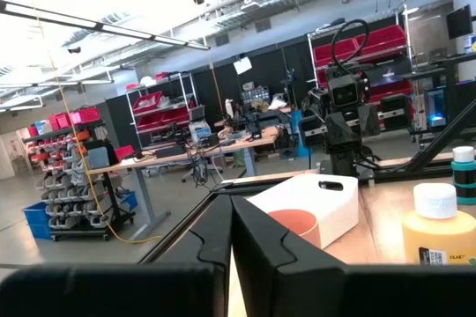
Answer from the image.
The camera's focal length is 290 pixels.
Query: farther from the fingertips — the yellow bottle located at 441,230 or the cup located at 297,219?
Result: the cup
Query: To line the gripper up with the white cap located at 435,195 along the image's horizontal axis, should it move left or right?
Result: right
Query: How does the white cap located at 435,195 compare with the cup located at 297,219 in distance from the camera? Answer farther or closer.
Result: closer
